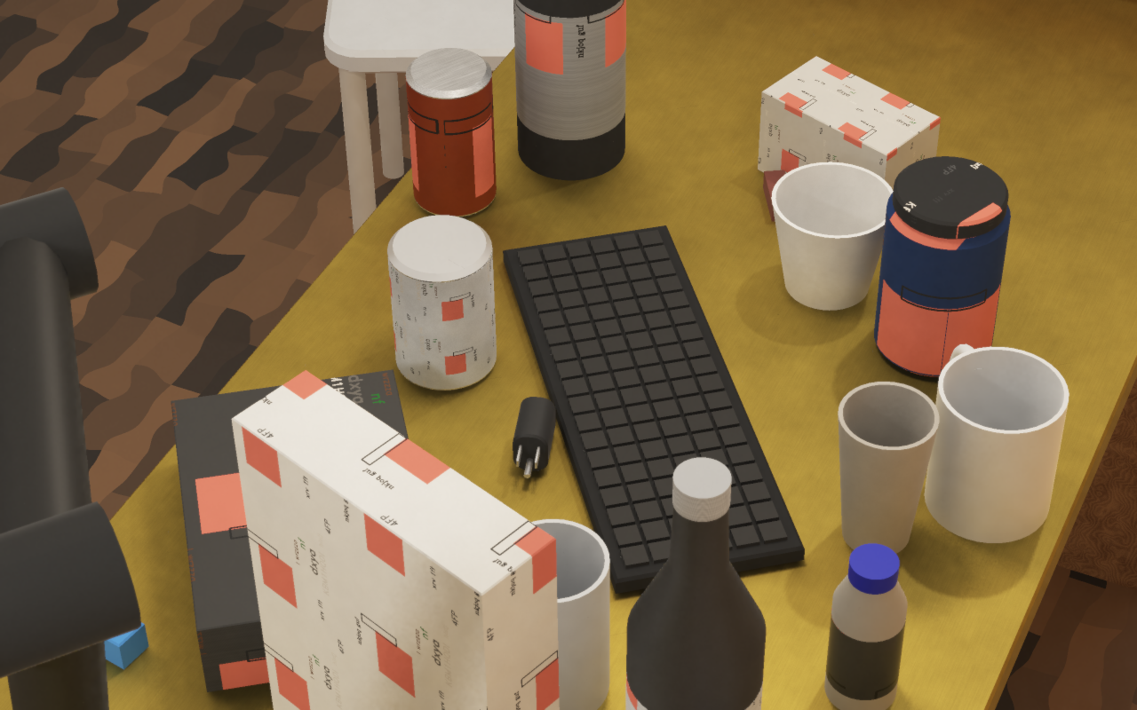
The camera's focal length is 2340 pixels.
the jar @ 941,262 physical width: 8 centimetres
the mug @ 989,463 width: 8 centimetres
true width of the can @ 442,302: 7 centimetres
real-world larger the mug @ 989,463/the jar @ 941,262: the jar
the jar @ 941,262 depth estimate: 163 centimetres
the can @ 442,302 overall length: 13 centimetres
